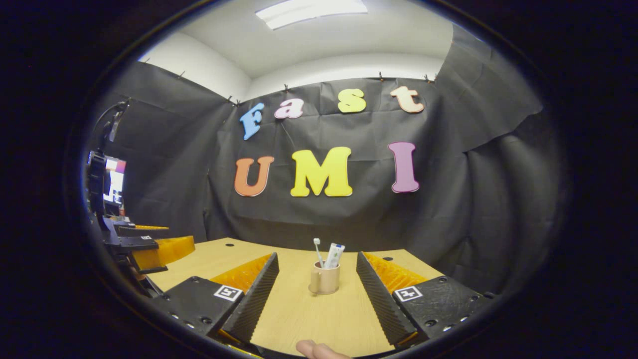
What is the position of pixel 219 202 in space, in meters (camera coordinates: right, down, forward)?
(-0.766, 0.162, 1.028)

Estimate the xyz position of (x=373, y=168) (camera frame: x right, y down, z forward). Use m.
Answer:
(0.275, -0.088, 0.798)

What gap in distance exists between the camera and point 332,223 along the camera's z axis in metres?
0.808

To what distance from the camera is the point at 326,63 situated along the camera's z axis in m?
1.592

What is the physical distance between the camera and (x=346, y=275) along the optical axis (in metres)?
0.481

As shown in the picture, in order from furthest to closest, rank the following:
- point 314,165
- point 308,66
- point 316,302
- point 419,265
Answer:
point 308,66 → point 314,165 → point 419,265 → point 316,302

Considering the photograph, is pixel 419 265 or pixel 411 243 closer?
pixel 419 265

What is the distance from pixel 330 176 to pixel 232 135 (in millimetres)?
999

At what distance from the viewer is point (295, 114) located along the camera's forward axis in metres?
1.068

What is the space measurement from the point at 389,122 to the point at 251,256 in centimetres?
113.5

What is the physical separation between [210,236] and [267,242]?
1.989ft

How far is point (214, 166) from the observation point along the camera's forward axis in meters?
1.123

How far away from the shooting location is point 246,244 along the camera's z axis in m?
0.849

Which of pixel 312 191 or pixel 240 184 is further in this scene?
pixel 240 184

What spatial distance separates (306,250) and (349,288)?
0.453m

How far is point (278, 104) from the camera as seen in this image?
115.0cm

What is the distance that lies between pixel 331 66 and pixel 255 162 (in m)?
1.760

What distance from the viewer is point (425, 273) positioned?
0.385m

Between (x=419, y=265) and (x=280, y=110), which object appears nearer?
(x=419, y=265)

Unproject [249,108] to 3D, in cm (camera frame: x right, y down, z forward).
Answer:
(-66.7, -80.0, 124.7)

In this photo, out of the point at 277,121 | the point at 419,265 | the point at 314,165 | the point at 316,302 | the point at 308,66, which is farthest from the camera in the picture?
the point at 308,66

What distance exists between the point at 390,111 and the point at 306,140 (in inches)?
22.98

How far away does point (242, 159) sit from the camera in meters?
1.091
